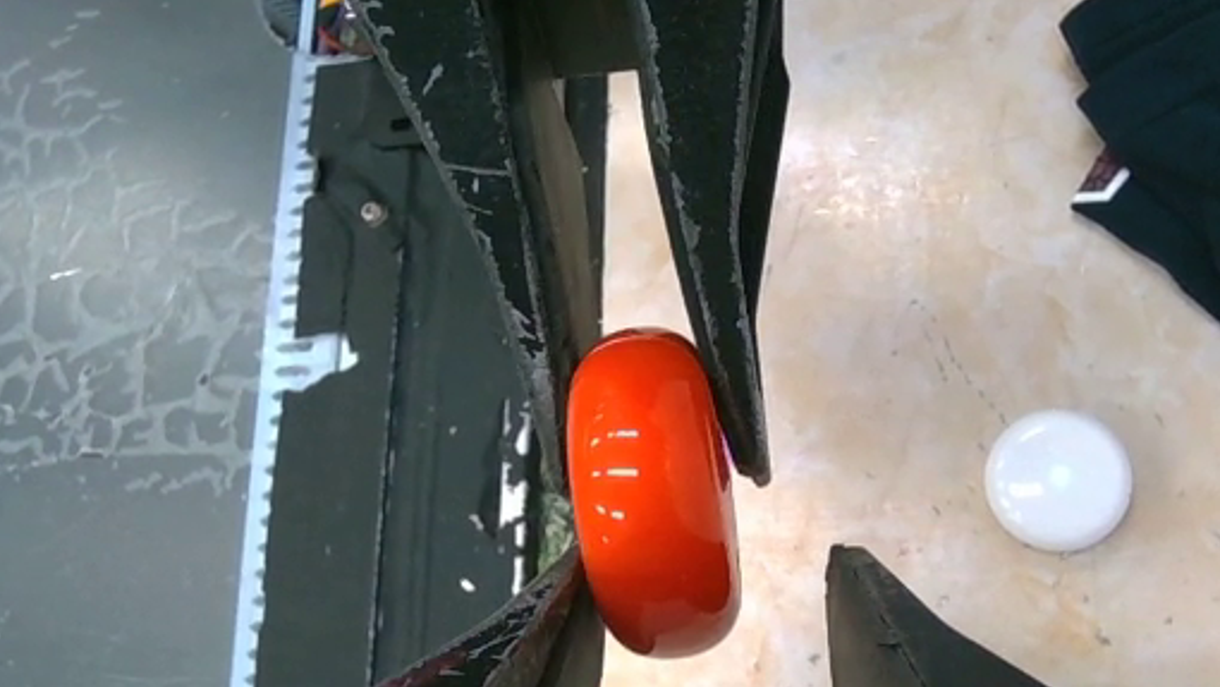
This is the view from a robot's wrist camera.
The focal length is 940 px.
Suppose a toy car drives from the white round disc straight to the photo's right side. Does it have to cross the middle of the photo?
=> no
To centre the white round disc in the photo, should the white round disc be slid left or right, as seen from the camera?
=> left
